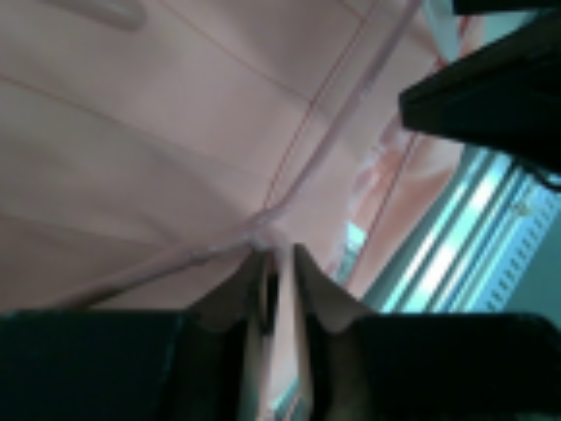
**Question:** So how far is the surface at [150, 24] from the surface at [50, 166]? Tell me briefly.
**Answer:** That's roughly 0.061 meters.

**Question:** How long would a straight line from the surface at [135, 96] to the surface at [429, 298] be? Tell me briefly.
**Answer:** About 0.253 meters.

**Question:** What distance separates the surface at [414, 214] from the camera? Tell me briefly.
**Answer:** I'd say 0.224 meters.

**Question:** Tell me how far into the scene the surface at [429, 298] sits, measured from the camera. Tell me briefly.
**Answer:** It's about 0.272 meters away.

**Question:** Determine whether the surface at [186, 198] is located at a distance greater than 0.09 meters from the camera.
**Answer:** yes

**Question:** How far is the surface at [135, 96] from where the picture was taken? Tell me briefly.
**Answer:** I'd estimate 0.125 meters.

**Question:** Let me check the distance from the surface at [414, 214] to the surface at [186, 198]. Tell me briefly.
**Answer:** Somewhere around 0.151 meters.

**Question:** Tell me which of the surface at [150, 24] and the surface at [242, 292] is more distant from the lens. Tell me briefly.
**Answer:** The more distant is the surface at [150, 24].

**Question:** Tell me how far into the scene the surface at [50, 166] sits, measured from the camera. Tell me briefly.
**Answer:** Looks like 0.119 meters.

